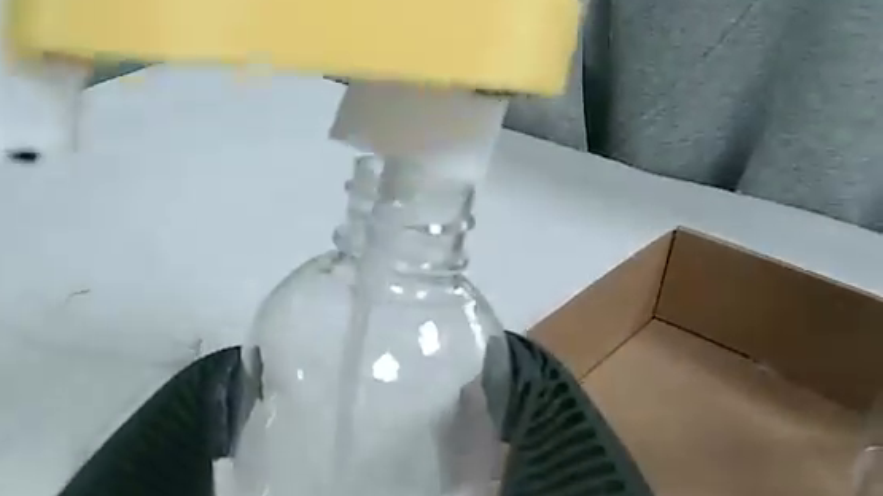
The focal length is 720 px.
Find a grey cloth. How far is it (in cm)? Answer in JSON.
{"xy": [729, 72], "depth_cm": 46.9}
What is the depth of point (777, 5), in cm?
43.4
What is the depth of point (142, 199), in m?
0.50
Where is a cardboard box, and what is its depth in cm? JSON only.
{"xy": [729, 361], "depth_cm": 33.8}
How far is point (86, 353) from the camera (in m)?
0.35
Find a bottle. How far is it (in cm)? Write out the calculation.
Location: (368, 453)
Opposite edges: (257, 392), (501, 415)
Size in the image = √((501 − 257)² + (415 − 392)²) = 245 px
Physical size ≈ 3.8 cm
Distance = focal length × physical size / size in the image = 720 × 3.8 / 245 = 11.2 cm
